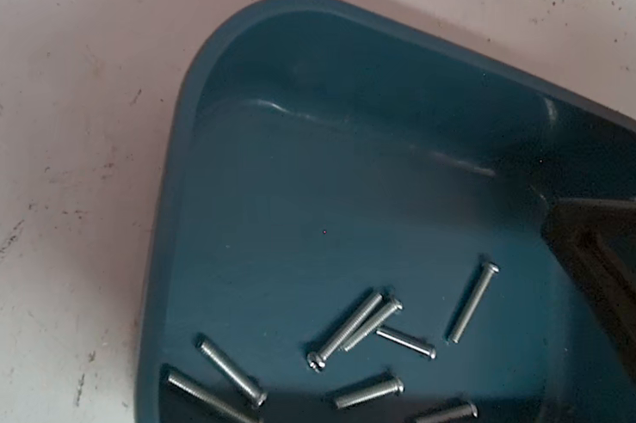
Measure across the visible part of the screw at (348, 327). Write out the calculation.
Actual size: about 4.5 cm
Endpoints: (310, 366), (381, 295)
Size in pixels = sqrt((381 - 310)^2 + (366 - 295)^2) = 100 px
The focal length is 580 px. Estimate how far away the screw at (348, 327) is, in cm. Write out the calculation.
Depth = focal length * actual size / size in pixels = 580 * 4.5 / 100 = 26.1 cm
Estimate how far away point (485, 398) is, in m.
0.283
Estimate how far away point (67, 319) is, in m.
0.205
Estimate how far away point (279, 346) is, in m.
0.238
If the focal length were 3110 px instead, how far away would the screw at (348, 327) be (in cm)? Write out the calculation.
Depth = focal length * actual size / size in pixels = 3110 * 4.5 / 100 = 139.9 cm
